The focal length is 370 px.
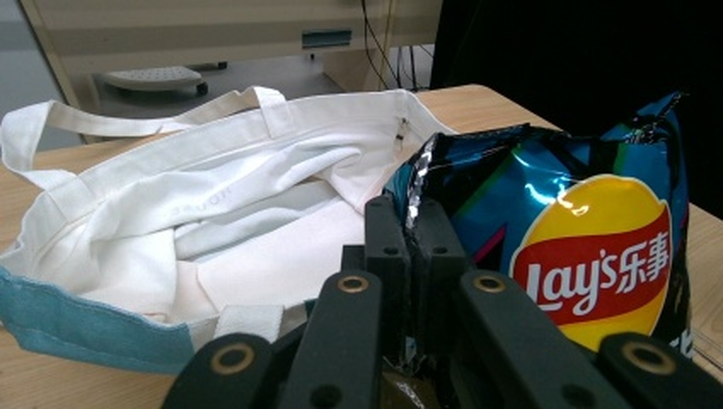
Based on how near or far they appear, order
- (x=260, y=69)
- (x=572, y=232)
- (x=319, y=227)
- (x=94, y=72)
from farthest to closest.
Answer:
(x=260, y=69) > (x=94, y=72) > (x=319, y=227) > (x=572, y=232)

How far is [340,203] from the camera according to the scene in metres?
0.359

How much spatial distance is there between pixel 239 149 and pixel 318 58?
2.089 metres

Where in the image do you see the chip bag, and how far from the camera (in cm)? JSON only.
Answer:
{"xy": [589, 247], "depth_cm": 11.0}

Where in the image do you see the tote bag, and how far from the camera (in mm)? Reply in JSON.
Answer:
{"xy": [212, 213], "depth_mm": 314}

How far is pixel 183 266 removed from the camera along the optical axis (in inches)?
11.35

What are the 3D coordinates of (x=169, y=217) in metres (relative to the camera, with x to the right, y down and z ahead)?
(-0.158, 0.010, 0.304)

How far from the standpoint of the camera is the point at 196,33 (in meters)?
1.249

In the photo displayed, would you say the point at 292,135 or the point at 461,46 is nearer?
the point at 292,135

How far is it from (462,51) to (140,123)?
4.131ft

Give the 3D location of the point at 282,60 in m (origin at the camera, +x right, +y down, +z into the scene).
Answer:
(-0.471, -0.854, 2.183)

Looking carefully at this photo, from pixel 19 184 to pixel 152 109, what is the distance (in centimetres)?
145.2

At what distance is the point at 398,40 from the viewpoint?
62.23 inches

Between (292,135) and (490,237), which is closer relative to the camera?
(490,237)

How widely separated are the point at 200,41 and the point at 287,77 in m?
0.762

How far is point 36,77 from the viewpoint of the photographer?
109.2 centimetres

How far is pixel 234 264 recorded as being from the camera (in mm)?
299

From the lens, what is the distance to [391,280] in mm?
82

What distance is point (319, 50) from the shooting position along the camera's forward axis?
1.471m
